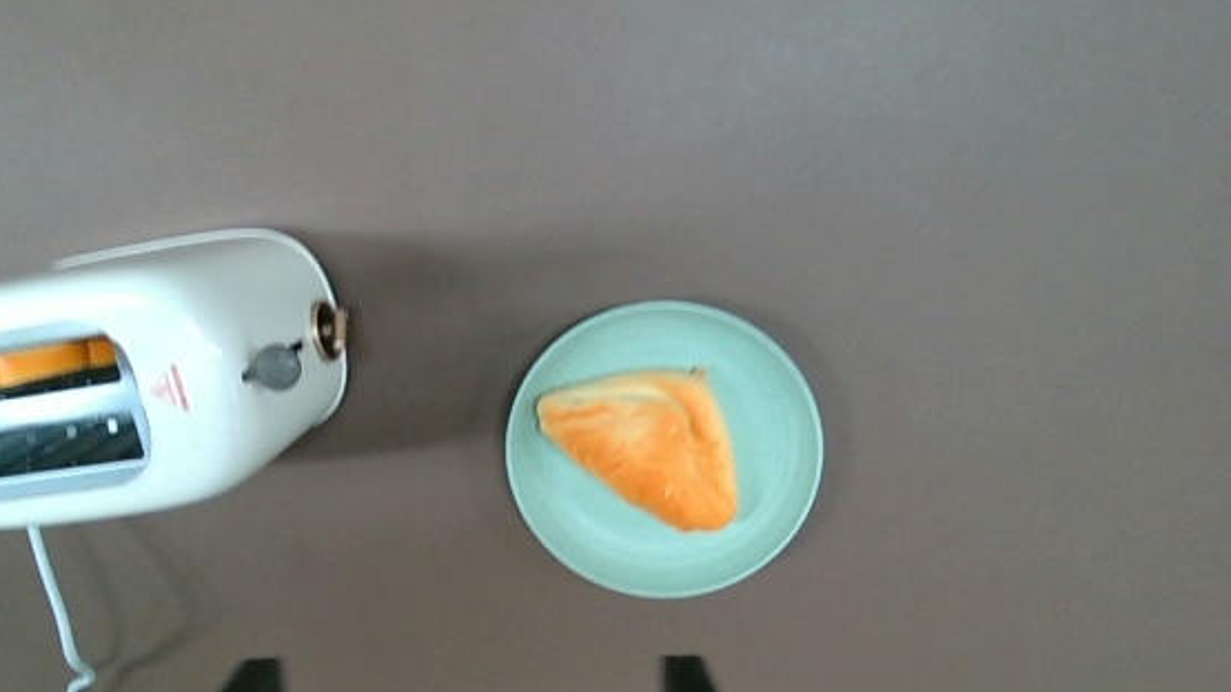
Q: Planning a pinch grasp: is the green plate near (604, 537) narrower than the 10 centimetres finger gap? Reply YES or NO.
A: NO.
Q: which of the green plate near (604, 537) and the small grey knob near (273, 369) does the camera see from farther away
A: The green plate.
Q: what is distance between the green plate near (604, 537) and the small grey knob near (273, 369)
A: 26.0 centimetres.
